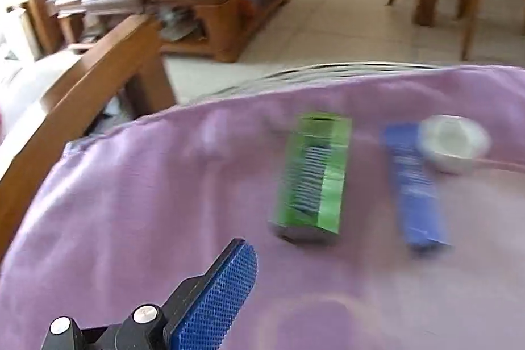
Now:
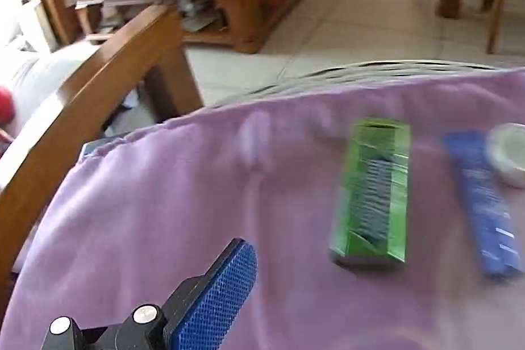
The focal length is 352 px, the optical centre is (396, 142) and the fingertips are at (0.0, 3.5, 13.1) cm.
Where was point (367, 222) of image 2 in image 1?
[307, 200]
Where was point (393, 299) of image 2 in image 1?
[328, 268]
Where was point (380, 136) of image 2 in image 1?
[320, 127]
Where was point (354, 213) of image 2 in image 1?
[296, 194]
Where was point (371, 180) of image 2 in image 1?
[311, 165]
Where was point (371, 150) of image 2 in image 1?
[310, 139]
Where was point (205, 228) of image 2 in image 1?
[171, 208]
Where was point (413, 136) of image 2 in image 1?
[354, 127]
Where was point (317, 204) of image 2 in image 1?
[266, 187]
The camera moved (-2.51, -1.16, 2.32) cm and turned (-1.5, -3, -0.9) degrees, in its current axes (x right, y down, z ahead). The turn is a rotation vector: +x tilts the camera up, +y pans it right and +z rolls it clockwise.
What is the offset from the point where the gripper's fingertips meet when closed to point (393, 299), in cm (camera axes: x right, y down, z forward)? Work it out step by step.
Same point in image 1: (328, 268)
Lens distortion: too large to triangulate
Estimated depth ≈ 14.4 cm
Right of the camera ≈ -0.1 cm
Down from the camera ≈ 6.9 cm
Offset = (right, down, depth) - fingertips = (-0.1, 6.9, 14.4) - (0.0, 3.5, 13.1) = (-0.1, 3.4, 1.3) cm
If I closed now, would that point be between the fingertips? no
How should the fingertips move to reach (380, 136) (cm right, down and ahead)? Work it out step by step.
Same point in image 1: (320, 127)
Lens distortion: small
Without the rotation = (320, 127) rotated by (1.5, 3, 0.9) degrees = (339, 117)
Parallax in x = 339 - 380 = -41 px
Pixels from centre = 339 - 396 = -57 px
Depth = (focal length × move right - pixels from centre × move ahead) / parallax = (352 × (-2.51) - (-57) × 2.32) / (-41) = (-883.52 - (-132.24)) / (-41) = -751.28 / (-41) = 18.3 cm
Right of the camera = (x - centre x) × depth / focal length = (380 - 396) × 18.3 / 352 = -0.8 cm
Down from the camera = (y - centre y) × depth / focal length = (136 - 142) × 18.3 / 352 = -0.3 cm
Offset = (right, down, depth) - fingertips = (-0.8, -0.3, 18.3) - (0.0, 3.5, 13.1) = (-0.8, -3.8, 5.2) cm
If I closed now, would that point be between the fingertips? no
